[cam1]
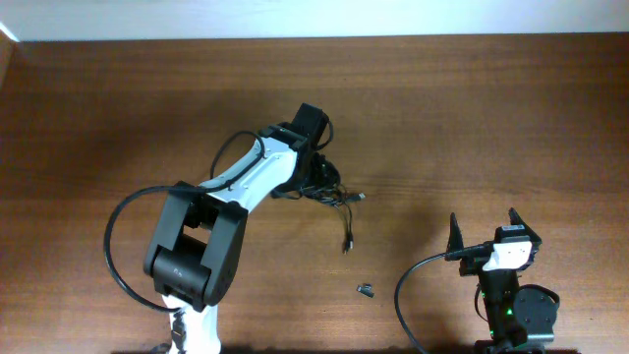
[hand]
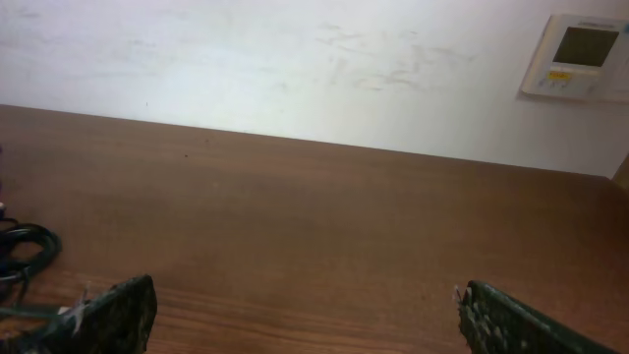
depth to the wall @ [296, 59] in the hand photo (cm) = 56
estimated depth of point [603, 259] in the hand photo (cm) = 40
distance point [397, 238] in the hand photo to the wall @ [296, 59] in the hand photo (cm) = 35
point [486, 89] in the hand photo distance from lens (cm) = 56
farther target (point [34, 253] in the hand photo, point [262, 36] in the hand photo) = point [262, 36] in the hand photo
